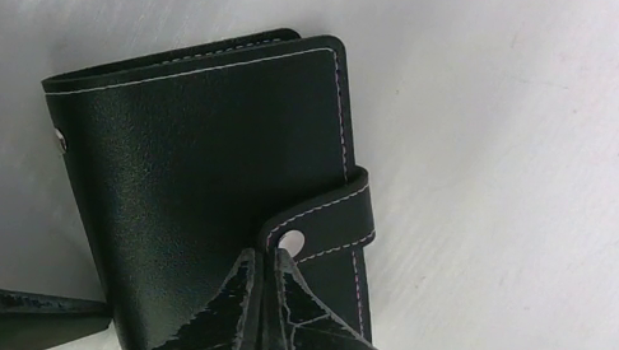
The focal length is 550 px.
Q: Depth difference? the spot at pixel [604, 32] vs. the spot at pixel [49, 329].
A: approx. 31 millimetres
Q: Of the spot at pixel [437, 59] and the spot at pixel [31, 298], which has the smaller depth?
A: the spot at pixel [31, 298]
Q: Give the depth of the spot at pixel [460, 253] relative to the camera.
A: approx. 193 millimetres
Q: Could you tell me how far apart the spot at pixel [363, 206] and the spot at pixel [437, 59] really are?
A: approx. 50 millimetres
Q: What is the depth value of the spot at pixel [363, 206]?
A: approx. 164 millimetres
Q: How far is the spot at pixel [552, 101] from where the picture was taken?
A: approx. 184 millimetres
